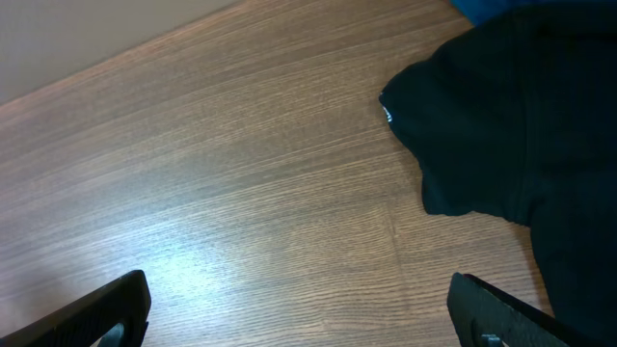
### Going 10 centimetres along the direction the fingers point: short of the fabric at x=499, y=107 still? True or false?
True.

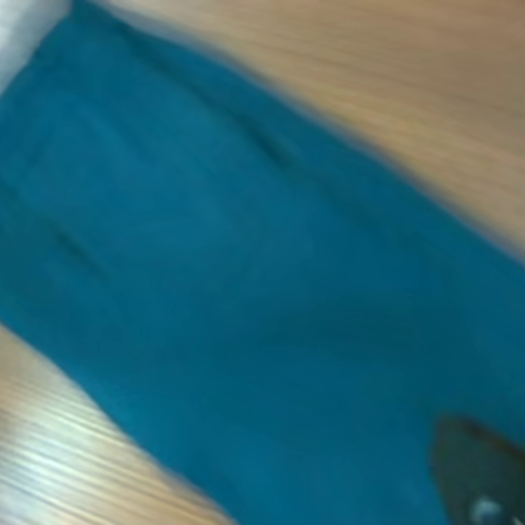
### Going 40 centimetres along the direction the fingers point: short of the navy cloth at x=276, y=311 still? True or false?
False.

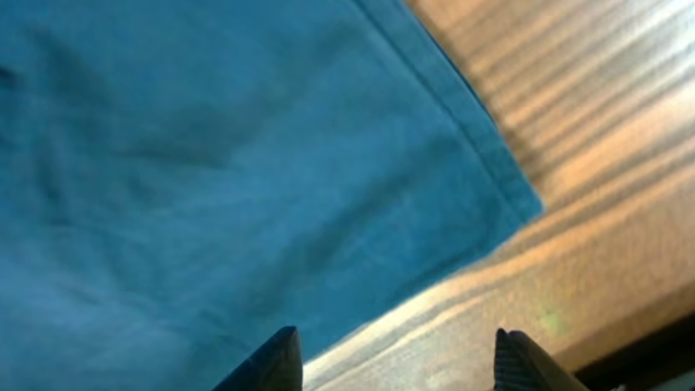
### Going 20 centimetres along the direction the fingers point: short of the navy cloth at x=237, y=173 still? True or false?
False.

